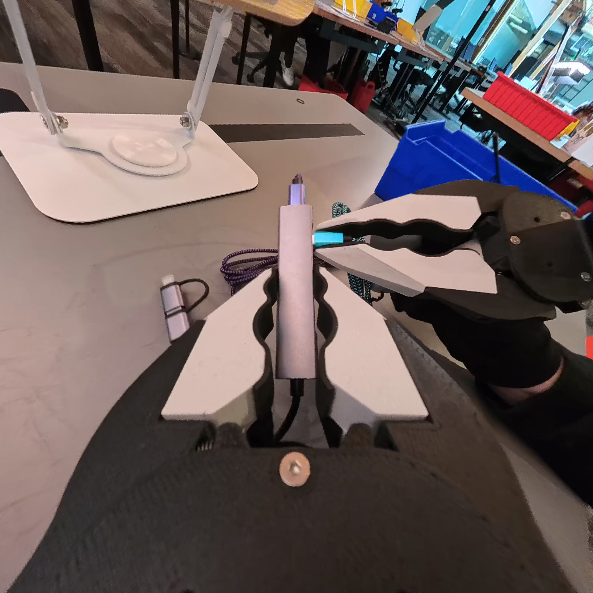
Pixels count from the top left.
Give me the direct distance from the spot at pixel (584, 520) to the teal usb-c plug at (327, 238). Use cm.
Approx. 33.3 cm
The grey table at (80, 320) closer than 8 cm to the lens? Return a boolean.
False
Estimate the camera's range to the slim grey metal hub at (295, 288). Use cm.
Approx. 13.8 cm
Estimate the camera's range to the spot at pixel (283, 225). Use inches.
Approx. 6.1 in
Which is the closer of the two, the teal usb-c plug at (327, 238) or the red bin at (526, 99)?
The teal usb-c plug
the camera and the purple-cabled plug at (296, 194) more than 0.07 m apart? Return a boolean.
True
